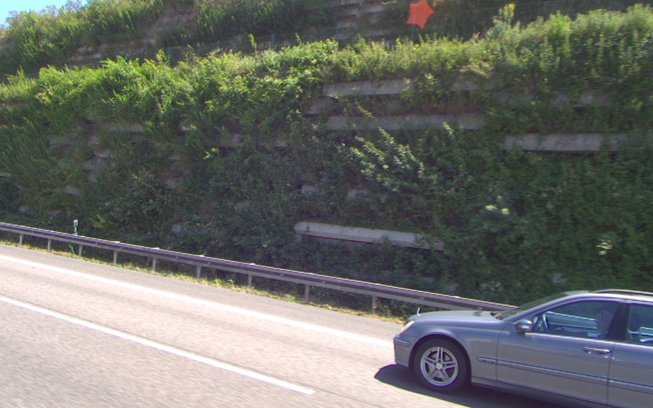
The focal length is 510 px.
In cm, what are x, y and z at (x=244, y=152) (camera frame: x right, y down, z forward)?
(-318, -190, 1959)

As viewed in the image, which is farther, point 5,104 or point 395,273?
point 5,104

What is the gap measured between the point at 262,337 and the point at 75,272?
26.3ft

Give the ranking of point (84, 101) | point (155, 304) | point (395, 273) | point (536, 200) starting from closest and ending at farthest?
1. point (155, 304)
2. point (536, 200)
3. point (395, 273)
4. point (84, 101)

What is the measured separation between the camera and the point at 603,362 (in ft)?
17.4

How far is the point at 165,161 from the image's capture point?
21743 mm

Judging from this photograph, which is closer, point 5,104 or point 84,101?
point 84,101

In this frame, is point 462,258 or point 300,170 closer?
point 462,258

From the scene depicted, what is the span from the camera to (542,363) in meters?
5.51

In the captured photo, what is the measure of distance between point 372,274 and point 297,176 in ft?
15.3

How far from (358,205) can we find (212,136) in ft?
24.1

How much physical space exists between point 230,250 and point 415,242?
6.58 meters

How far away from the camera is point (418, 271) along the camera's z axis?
15.4m

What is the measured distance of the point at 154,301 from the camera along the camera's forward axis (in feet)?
33.4

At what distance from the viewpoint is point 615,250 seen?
13180mm

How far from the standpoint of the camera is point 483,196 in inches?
590

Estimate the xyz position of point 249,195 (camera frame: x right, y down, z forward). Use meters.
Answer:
(-2.87, -0.32, 18.64)

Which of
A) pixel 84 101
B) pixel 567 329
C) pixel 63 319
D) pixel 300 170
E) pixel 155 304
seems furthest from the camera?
pixel 84 101

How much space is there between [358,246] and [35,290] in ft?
34.4

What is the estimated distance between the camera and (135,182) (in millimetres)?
21552

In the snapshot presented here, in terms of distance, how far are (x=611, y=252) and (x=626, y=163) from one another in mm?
2259

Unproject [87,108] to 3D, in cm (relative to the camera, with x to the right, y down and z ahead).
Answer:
(-1187, -457, 2475)

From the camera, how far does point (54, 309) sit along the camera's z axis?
25.5 feet
